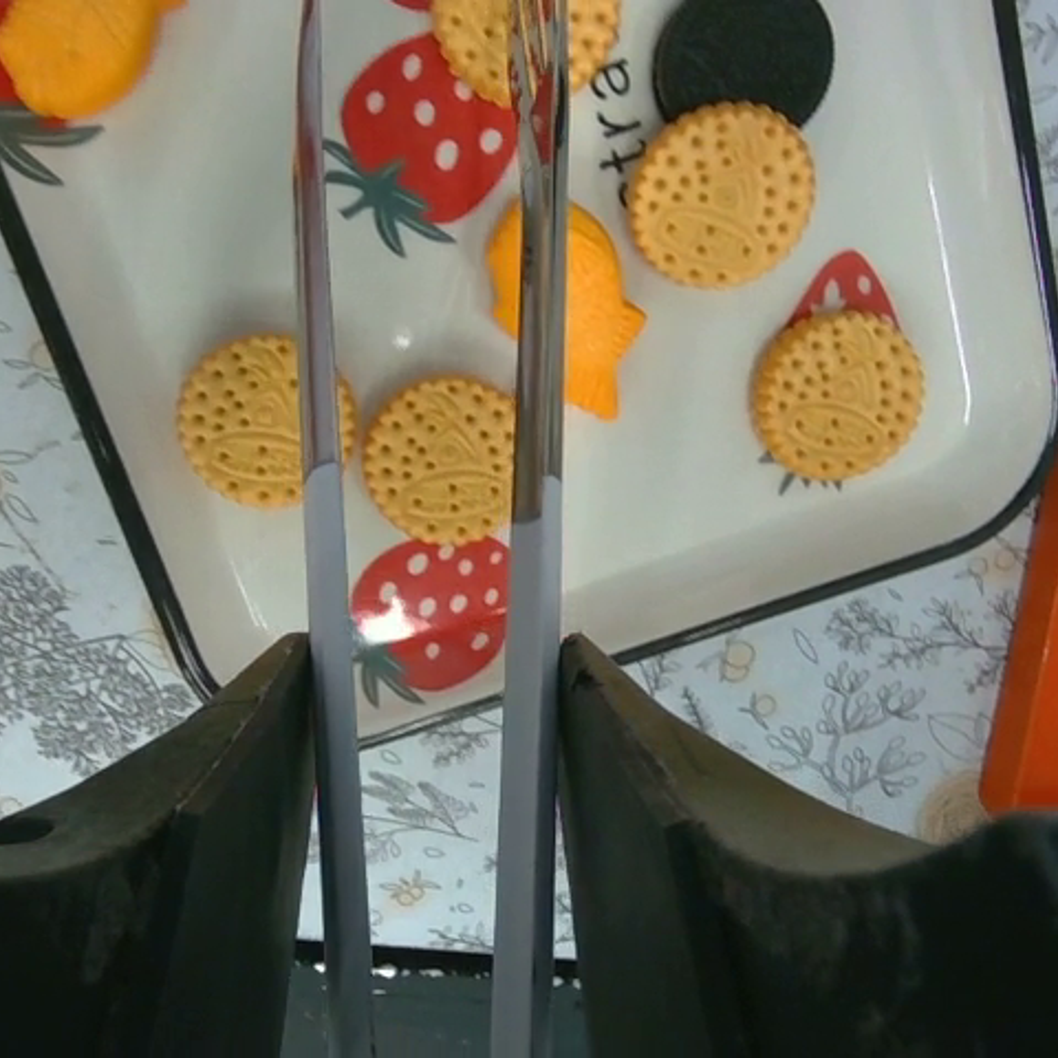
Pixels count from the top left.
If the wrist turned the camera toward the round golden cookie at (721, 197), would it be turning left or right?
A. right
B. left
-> A.
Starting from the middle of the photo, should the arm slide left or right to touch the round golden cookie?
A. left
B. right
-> B.
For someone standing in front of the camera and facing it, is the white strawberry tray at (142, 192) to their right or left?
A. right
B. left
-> A.
